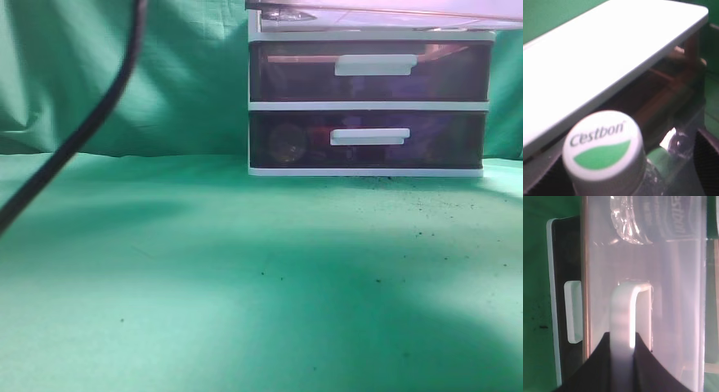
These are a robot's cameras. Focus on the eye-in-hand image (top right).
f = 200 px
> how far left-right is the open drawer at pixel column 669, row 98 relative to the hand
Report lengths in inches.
Maybe 2 in right.
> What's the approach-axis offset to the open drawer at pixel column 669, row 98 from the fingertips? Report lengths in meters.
Approx. 0.20 m.
